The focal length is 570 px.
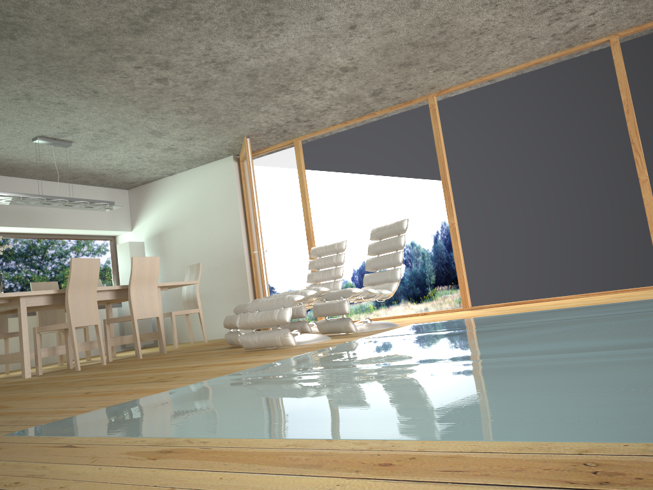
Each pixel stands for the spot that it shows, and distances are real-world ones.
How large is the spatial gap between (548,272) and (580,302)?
0.81 metres

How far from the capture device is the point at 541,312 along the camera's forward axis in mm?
4248

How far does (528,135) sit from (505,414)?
5.05 metres

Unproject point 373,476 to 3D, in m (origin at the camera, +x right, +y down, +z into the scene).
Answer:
(0.08, 0.43, 0.97)

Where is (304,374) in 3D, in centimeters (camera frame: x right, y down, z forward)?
(-10, 65, 250)

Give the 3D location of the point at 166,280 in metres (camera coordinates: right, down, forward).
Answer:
(-2.36, 0.77, 8.35)

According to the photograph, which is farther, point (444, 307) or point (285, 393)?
point (444, 307)

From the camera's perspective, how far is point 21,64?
441cm

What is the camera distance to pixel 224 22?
4210 millimetres

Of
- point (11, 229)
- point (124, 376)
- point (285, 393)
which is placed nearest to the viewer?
point (285, 393)

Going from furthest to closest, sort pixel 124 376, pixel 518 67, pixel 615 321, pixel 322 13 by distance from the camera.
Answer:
pixel 518 67
pixel 322 13
pixel 124 376
pixel 615 321

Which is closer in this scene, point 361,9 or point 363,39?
point 361,9

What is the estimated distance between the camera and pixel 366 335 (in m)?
4.41

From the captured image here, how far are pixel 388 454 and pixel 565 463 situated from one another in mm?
328

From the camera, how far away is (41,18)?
3.82 metres

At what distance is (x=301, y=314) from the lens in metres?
5.77

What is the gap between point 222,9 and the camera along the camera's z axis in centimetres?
402

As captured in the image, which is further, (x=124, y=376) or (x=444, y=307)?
(x=444, y=307)

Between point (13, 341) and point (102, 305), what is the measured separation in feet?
4.42

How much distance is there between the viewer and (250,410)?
1.79 m

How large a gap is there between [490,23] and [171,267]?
18.2ft

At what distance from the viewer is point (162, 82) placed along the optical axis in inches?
201

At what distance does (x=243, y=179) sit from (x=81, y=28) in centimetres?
376
